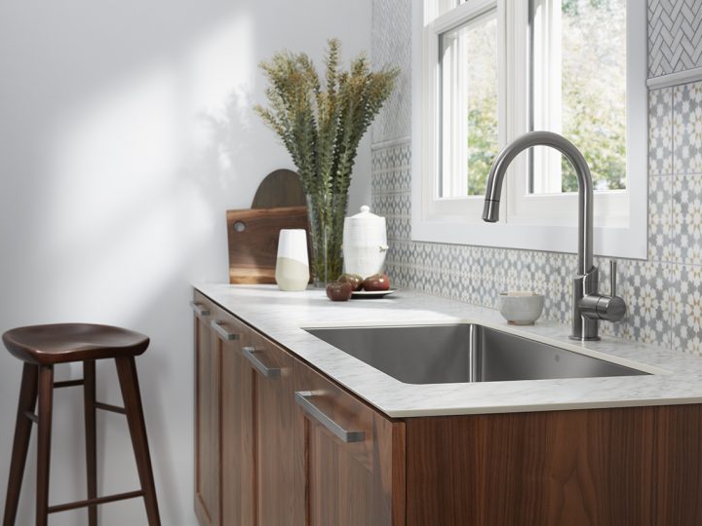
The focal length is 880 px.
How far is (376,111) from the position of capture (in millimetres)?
2863

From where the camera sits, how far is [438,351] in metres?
1.95

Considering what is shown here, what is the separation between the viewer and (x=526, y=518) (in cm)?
110

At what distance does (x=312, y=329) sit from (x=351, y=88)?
117 centimetres

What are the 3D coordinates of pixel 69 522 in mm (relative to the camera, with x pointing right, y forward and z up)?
(-947, 2949, -875)

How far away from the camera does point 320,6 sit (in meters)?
3.14

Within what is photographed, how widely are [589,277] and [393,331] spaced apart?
1.50ft

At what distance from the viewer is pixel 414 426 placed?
1.06 m

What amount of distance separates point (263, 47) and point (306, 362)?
188 cm

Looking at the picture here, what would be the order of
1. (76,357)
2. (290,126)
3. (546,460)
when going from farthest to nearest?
(290,126) → (76,357) → (546,460)

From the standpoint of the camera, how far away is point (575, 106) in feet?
6.59

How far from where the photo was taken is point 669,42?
1.52 metres

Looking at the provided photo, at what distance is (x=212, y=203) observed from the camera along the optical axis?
3060 mm

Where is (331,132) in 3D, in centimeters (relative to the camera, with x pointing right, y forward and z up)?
(-6, 283, 42)

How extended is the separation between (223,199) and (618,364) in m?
1.89

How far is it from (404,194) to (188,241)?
77 cm

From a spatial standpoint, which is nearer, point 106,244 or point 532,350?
point 532,350

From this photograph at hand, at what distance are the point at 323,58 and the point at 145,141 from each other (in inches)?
27.3

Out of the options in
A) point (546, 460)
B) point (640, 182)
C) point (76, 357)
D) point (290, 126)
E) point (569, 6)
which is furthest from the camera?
point (290, 126)

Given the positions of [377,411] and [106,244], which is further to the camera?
[106,244]

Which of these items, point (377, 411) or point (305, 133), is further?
point (305, 133)

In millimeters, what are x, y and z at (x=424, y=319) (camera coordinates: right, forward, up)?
(165, 1976, -128)

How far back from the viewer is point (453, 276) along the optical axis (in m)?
2.46
